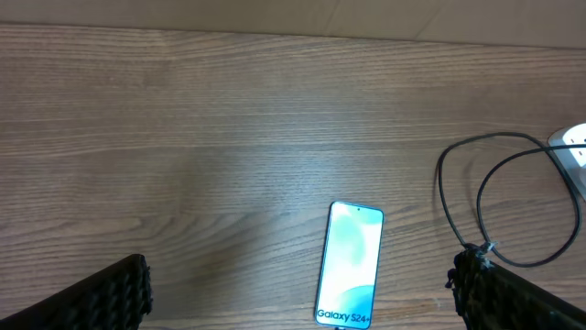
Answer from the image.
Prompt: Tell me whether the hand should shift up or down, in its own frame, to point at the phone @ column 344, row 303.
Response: down

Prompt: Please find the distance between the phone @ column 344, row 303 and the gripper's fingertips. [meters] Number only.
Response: 0.330

